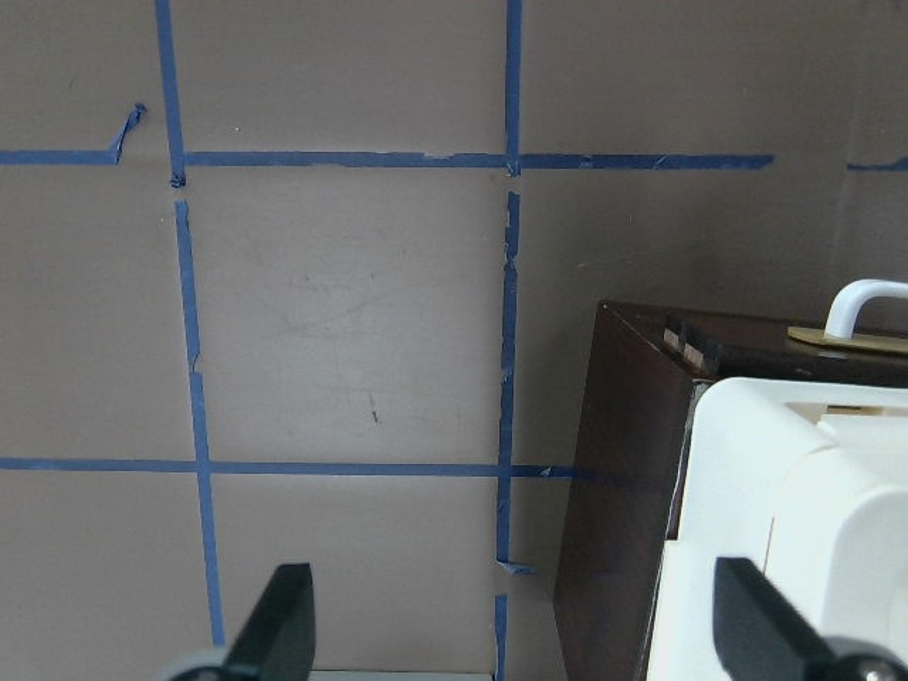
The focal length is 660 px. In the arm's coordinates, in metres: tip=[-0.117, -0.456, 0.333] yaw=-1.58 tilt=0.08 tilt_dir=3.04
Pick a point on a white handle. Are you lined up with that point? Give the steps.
White handle: at (859, 291)
Spot straight below the gripper: (480, 332)
Error right in the picture ≈ 0.196 m
Error up in the picture ≈ 0.045 m
Picture right, in the arm's axes = (cos(yaw), sin(yaw)) = (cos(-1.58), sin(-1.58)) = (-0.009, -1.000)
Picture up, in the arm's axes = (-sin(yaw), cos(yaw)) = (1.000, -0.009)
Move = error right × picture right + error up × picture up = 0.196 × (-0.009, -1.000) + 0.045 × (1.000, -0.009) = (0.043, -0.196) m
Goal = tip + move = (-0.117, -0.456) + (0.043, -0.196) = (-0.074, -0.652) m
Length of the move = √(0.043² + (-0.196)²) = 0.201 m
Lined up (within 0.02 m)? 0.201 ≥ 0.02, so no
